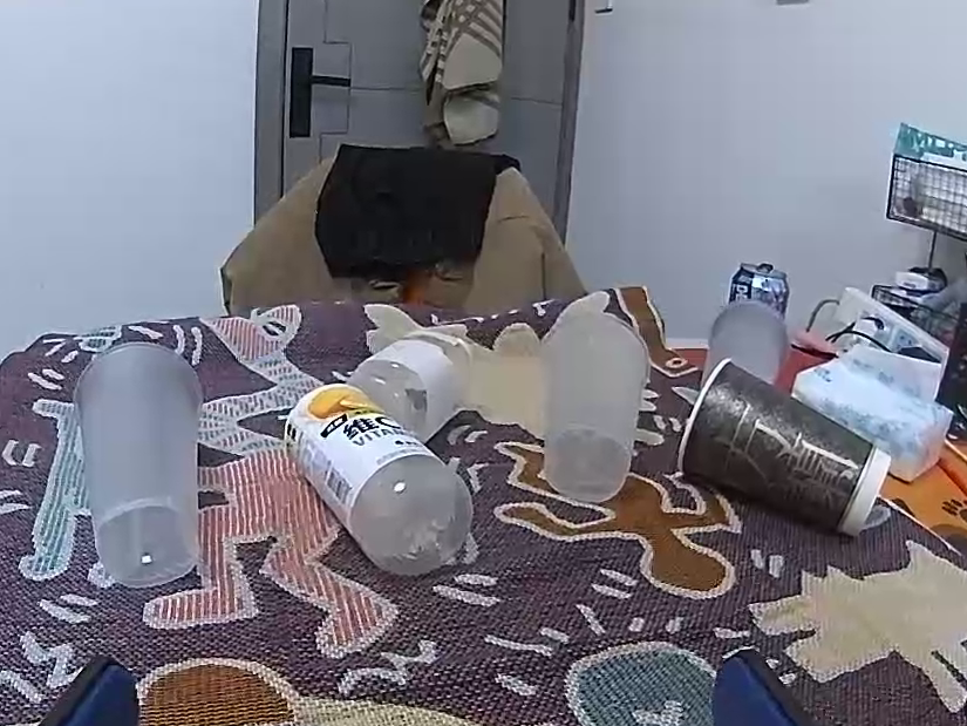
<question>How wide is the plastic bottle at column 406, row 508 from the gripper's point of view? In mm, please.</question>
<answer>58mm.</answer>
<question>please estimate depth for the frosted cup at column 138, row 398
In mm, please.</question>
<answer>406mm.</answer>
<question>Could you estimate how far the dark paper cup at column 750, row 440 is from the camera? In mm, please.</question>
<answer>438mm.</answer>
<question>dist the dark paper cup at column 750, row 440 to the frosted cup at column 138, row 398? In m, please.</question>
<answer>0.386m.</answer>
